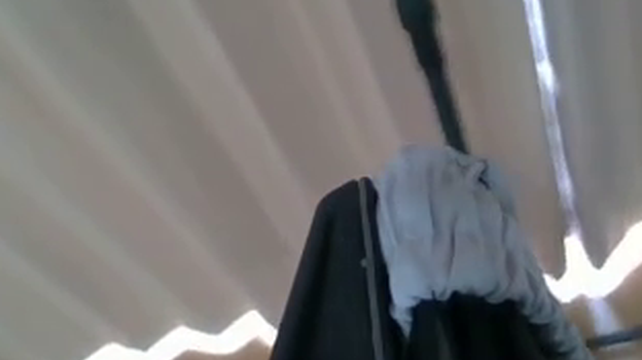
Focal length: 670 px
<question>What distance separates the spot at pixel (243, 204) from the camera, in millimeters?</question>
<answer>It's about 1223 millimeters away.</answer>
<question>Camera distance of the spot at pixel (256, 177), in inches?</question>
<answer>The spot at pixel (256, 177) sits about 45.8 inches away.</answer>
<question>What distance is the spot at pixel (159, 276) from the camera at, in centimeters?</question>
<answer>About 134.9 centimeters.</answer>
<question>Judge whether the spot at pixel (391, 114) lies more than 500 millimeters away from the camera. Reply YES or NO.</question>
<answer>YES</answer>
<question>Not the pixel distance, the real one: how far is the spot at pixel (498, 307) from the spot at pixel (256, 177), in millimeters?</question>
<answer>Roughly 1083 millimeters in a straight line.</answer>
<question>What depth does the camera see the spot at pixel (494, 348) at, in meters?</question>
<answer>0.085 meters from the camera.</answer>
